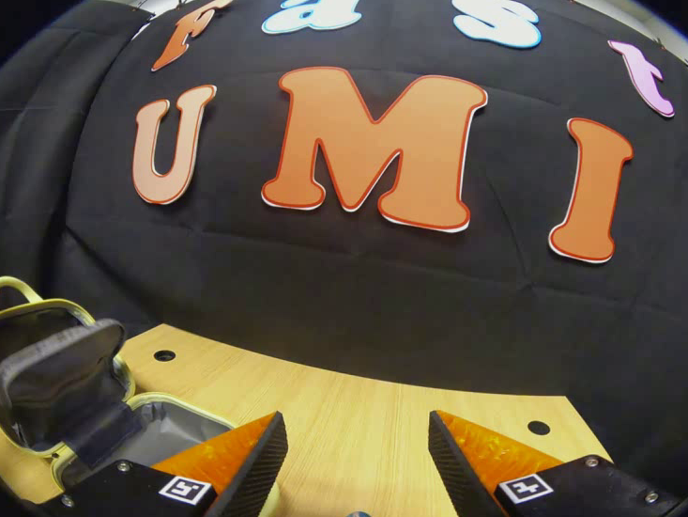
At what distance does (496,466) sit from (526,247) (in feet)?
1.497

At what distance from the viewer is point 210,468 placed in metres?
0.077

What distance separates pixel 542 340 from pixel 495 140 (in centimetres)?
42.7

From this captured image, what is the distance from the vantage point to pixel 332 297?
1.800 feet

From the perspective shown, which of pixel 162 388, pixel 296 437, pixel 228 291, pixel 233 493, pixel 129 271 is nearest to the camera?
pixel 233 493

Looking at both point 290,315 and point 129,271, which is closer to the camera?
point 290,315

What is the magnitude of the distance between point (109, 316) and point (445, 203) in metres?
0.934

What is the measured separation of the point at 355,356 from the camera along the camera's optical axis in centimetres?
58.3

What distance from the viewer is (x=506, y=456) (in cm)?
7.9

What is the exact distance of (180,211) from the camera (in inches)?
22.33

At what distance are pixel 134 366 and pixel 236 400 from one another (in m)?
0.263

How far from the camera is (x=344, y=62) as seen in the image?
446 mm

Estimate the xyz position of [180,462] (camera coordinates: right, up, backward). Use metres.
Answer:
(-0.064, -0.085, -0.077)

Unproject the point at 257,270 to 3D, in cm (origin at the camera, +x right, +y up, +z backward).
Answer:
(-16.6, -2.4, -56.6)

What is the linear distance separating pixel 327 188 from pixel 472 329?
0.383m

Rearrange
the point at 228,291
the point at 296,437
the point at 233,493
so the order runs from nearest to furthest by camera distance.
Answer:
the point at 233,493 < the point at 296,437 < the point at 228,291

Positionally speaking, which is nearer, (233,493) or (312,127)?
(233,493)

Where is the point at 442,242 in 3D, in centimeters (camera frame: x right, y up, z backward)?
(15.9, 3.0, -47.3)

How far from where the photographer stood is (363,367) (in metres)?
0.587

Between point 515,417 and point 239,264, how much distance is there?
66.4cm

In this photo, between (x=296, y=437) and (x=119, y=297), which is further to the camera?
(x=119, y=297)

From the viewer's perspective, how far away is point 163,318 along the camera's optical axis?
2.238 ft

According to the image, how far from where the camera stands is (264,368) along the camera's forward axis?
59.2 cm
